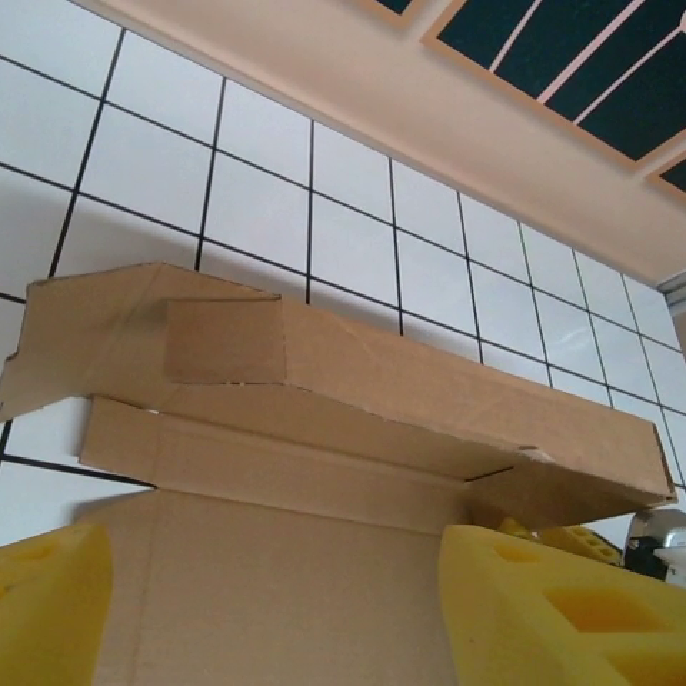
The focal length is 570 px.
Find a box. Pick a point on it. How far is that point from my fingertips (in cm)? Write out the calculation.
Where the fingertips would meet: pixel (274, 552), depth ≈ 9.4 cm
Box: pixel (312, 443), depth ≈ 40.7 cm
Forward = object depth − fingertip depth = 40.7 − 9.4 = 31.3 cm
Right of the fingertips ≈ 3.2 cm
Down from the fingertips ≈ 3.6 cm
Straight-line distance = √(forward² + right² + down²) = √(31.3² + 3.2² + 3.6²) = 31.7 cm
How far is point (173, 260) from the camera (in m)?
0.429
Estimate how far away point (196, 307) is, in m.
0.238
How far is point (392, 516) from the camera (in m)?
0.426
